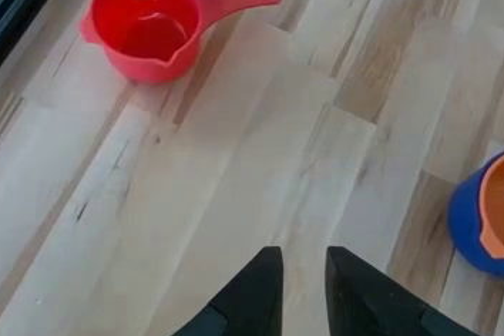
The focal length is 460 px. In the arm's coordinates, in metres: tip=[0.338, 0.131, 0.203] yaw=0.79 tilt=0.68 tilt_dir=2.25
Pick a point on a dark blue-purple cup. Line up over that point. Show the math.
Dark blue-purple cup: at (465, 225)
Going straight down, the gripper lands at: (257, 319)
Offset right in the image ≈ 0.139 m
Offset up in the image ≈ 0.059 m
Image right, in the arm's axes = (cos(yaw), sin(yaw)) = (cos(0.79), sin(0.79)) = (0.704, 0.710)
Image up, in the arm's axes = (-sin(yaw), cos(yaw)) = (-0.710, 0.704)
Move = offset right × image right + offset up × image up = 0.139 × (0.704, 0.710) + 0.059 × (-0.710, 0.704) = (0.056, 0.140) m
Target = tip + move = (0.338, 0.131) + (0.056, 0.140) = (0.394, 0.271) m
Distance to move = √(0.056² + 0.140²) = 0.151 m
Lined up to begin with (within 0.02 m)? 0.151 ≥ 0.02, so no
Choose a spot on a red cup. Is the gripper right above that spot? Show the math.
Red cup: at (142, 26)
Going straight down, the gripper lands at: (257, 319)
Offset right in the image ≈ -0.090 m
Offset up in the image ≈ 0.218 m
Image right, in the arm's axes = (cos(yaw), sin(yaw)) = (cos(0.79), sin(0.79)) = (0.704, 0.710)
Image up, in the arm's axes = (-sin(yaw), cos(yaw)) = (-0.710, 0.704)
Move = offset right × image right + offset up × image up = -0.090 × (0.704, 0.710) + 0.218 × (-0.710, 0.704) = (-0.218, 0.090) m
Target = tip + move = (0.338, 0.131) + (-0.218, 0.090) = (0.120, 0.221) m
Distance to move = √((-0.218)² + 0.090²) = 0.236 m
Lined up (within 0.02 m)? 0.236 ≥ 0.02, so no
